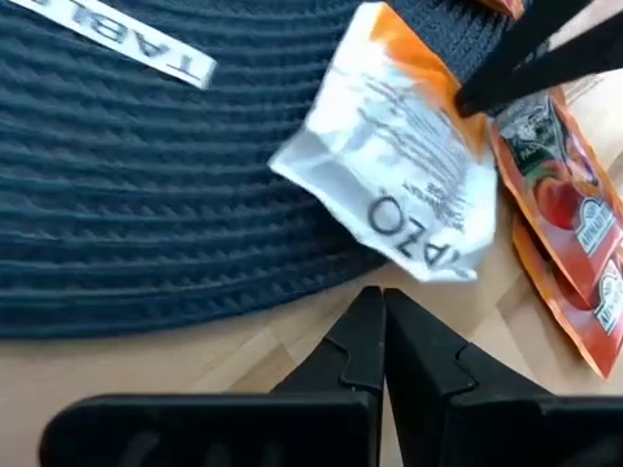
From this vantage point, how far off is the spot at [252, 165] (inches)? 4.0 in
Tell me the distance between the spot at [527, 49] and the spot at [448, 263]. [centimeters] 6.8 cm
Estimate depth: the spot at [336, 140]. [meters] 0.100 m
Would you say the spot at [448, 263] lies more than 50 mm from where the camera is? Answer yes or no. Yes
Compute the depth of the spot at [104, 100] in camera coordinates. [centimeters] 9.0 cm
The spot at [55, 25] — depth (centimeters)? 8.9 cm
